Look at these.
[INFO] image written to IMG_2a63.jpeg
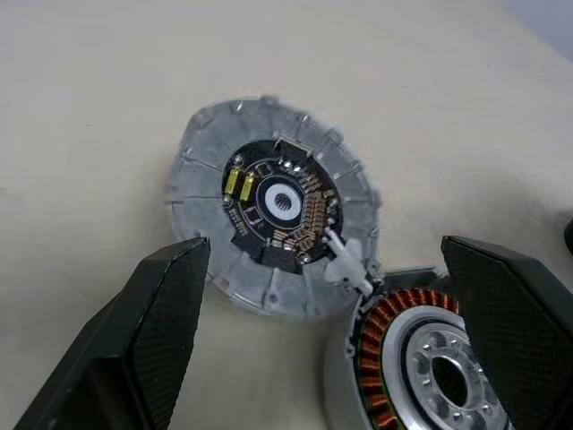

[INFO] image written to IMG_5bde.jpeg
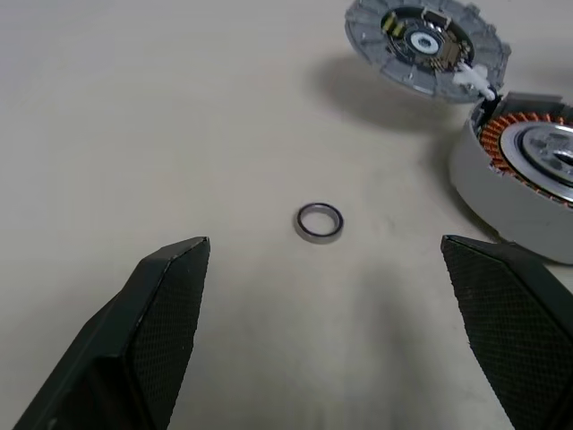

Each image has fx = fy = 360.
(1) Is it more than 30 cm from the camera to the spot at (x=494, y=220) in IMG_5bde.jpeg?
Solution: No
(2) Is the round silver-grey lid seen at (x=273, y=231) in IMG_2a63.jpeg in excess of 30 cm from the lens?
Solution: No
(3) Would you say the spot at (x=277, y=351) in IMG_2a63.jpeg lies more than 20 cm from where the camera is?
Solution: No
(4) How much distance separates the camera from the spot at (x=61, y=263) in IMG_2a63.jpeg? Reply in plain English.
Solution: 12.4 cm or so.
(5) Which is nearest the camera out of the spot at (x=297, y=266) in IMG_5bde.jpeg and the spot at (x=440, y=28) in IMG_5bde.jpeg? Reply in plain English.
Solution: I'd say the spot at (x=297, y=266) in IMG_5bde.jpeg.
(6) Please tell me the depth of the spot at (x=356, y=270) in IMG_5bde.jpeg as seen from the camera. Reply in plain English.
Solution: I'd say 13.2 cm.
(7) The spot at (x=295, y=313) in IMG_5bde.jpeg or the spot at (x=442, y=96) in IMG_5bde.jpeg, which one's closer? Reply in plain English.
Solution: It's the spot at (x=295, y=313) in IMG_5bde.jpeg.
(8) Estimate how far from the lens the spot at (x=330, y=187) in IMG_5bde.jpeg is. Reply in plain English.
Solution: Somewhere near 16.0 cm.
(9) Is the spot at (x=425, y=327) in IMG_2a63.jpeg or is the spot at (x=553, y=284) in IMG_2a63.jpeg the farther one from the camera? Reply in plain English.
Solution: I think the spot at (x=425, y=327) in IMG_2a63.jpeg.
